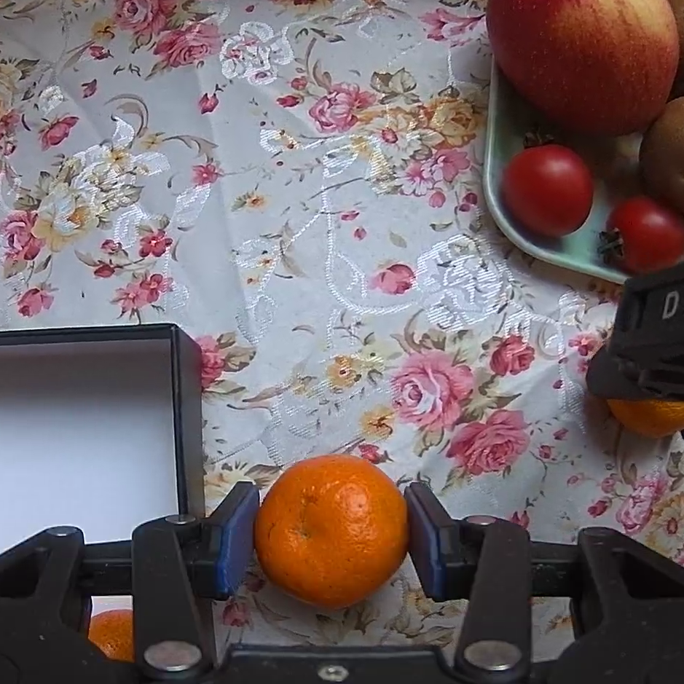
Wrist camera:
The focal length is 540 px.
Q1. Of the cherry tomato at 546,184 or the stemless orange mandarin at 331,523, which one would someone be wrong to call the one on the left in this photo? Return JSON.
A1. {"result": "the cherry tomato"}

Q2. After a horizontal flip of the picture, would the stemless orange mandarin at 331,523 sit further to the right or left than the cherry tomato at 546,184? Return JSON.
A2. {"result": "right"}

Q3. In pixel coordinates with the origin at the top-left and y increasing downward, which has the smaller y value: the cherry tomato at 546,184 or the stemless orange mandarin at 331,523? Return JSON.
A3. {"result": "the cherry tomato"}

